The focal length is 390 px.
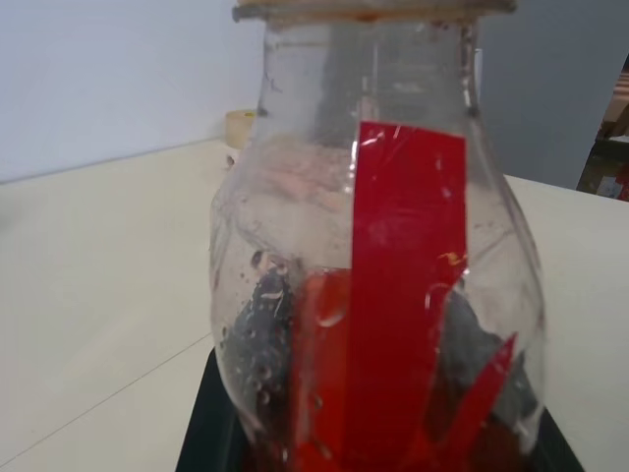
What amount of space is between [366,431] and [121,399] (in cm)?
19.7

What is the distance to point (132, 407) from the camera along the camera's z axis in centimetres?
20.5

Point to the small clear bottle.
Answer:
(378,296)

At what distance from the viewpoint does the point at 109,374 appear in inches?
8.81

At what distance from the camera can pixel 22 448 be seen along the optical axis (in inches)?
7.21

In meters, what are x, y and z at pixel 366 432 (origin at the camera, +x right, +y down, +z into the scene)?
(0.008, 0.029, 0.058)

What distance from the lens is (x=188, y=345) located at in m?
0.245

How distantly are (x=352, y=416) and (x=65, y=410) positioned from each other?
0.684 feet

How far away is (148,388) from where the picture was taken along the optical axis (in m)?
0.216

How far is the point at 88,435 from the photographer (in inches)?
7.48

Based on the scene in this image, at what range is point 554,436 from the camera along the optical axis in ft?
0.232

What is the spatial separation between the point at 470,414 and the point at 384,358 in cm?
1.6

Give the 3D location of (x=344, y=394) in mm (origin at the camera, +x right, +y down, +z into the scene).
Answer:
(5, 23, 58)

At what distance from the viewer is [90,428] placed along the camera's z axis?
0.193 meters
